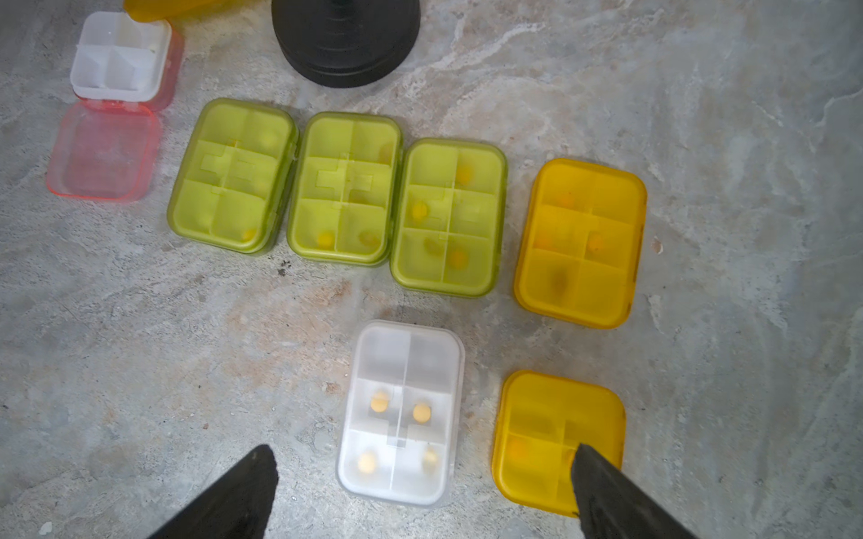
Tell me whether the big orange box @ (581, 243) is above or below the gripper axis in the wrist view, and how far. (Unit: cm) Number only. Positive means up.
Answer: 2.4
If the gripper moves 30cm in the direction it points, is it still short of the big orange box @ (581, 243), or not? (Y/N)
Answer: N.
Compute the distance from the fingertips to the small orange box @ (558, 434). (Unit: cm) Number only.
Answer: 12.2
